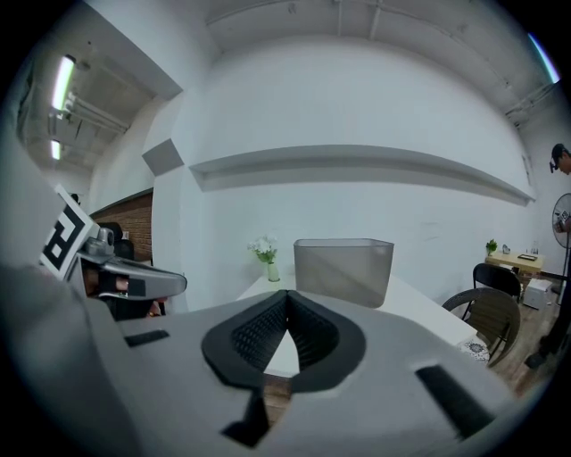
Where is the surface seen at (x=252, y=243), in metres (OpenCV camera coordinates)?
(-0.171, 0.089, 0.666)

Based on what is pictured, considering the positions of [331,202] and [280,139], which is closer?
[280,139]

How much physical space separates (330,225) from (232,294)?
83.0 centimetres

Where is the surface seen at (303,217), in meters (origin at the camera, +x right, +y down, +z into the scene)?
(0.103, -0.051, 0.809)

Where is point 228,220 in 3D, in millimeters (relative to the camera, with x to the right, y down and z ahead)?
(-402, -40, 892)

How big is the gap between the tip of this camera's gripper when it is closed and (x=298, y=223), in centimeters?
71.4

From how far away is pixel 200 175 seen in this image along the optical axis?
91.2 centimetres

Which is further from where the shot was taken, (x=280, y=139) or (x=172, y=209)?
(x=172, y=209)

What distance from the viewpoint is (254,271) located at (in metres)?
0.85

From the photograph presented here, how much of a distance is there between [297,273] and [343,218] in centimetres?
47.6

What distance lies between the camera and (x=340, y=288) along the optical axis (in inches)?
16.38

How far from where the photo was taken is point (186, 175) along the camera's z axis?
785mm

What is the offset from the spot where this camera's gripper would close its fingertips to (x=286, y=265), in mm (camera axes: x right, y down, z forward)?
(8, 194, 708)

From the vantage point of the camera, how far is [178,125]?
0.65m

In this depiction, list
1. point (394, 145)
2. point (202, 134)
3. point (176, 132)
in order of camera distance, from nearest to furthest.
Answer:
point (394, 145)
point (176, 132)
point (202, 134)

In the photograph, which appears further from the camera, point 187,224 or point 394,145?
point 187,224

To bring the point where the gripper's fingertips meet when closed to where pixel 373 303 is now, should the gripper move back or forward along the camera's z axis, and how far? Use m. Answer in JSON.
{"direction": "forward", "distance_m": 0.287}

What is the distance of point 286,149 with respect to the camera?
695mm

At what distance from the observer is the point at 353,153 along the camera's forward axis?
709mm

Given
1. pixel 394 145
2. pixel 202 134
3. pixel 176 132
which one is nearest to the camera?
pixel 394 145

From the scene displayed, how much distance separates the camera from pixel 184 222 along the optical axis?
2.559 feet

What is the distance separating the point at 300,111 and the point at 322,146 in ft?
0.93

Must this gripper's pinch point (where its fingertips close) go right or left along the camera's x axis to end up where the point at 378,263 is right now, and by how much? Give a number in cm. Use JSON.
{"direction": "right", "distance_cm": 31.0}

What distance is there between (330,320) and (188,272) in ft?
3.41

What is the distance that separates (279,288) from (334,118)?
972 mm

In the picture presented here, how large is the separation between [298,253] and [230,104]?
111.4 centimetres

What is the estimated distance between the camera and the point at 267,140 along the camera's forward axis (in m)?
0.69
